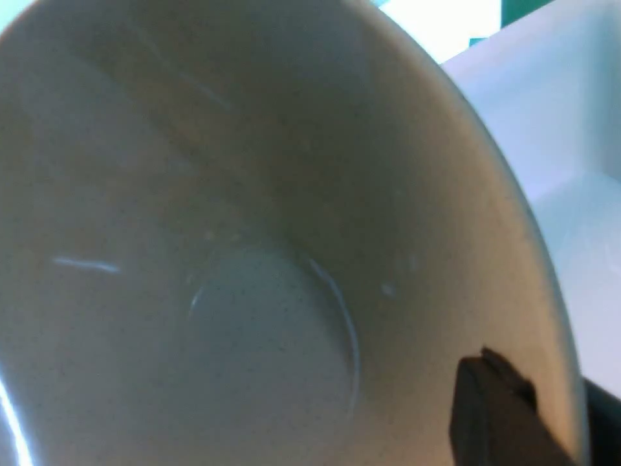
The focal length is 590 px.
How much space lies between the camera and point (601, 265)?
0.46 meters

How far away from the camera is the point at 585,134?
19.03 inches

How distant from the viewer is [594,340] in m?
0.42

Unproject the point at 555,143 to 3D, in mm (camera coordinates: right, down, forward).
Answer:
(198, -72, 482)

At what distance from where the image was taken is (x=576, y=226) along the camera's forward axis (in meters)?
0.48

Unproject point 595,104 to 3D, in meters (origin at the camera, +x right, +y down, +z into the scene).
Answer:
(0.221, -0.099, 0.465)

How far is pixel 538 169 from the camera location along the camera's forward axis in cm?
49.1

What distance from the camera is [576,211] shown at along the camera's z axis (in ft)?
1.61

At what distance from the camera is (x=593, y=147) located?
0.49 metres

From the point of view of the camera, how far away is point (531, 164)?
0.48 meters
